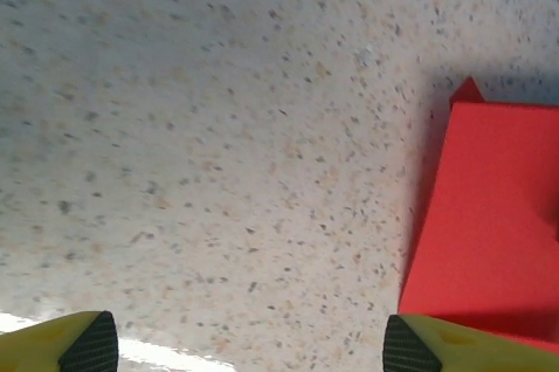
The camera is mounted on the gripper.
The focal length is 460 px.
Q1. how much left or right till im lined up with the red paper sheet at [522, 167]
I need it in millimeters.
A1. Looks like 114 millimetres right.

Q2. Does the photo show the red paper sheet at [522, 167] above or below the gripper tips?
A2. In the photo, the red paper sheet at [522, 167] is above the gripper tips.

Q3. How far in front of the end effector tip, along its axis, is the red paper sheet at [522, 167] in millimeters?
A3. 104 millimetres or so.

